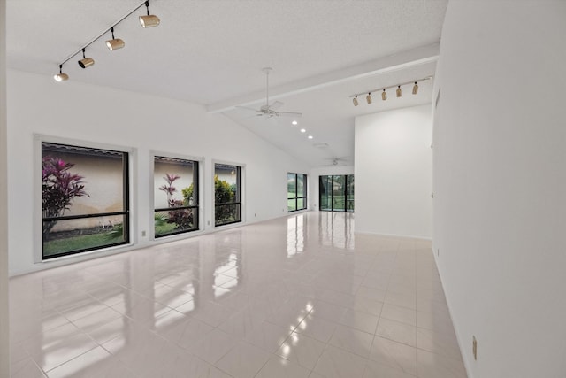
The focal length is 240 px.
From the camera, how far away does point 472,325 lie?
166 centimetres

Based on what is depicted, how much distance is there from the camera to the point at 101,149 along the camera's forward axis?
4.72 metres

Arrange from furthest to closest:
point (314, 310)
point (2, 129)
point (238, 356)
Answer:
point (314, 310) → point (238, 356) → point (2, 129)

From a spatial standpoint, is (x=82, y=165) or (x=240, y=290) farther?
(x=82, y=165)

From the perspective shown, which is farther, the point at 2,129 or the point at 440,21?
the point at 440,21

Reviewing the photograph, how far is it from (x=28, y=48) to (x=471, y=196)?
5.47m

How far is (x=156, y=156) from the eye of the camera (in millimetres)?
5723

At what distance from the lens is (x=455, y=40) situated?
2387mm

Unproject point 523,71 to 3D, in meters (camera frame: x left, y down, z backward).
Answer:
(-0.97, -0.47, -0.95)

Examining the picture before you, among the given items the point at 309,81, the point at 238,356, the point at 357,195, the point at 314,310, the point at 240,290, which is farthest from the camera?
the point at 357,195

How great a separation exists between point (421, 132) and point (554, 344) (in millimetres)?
6197

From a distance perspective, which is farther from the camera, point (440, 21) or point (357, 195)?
point (357, 195)

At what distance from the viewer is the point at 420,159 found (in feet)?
19.7

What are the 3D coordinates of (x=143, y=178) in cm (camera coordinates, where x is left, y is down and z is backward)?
(317, -24, -538)

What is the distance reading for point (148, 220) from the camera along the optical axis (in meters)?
5.50

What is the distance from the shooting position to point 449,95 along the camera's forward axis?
8.84 feet

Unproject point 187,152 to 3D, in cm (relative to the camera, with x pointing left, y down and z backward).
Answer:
(257, -98, -638)

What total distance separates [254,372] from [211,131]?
646 cm

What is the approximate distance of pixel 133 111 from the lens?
5.17 m

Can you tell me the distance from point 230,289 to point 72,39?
398cm

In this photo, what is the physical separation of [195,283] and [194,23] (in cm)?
352

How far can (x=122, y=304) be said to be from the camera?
277 cm

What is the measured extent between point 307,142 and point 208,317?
8210 millimetres
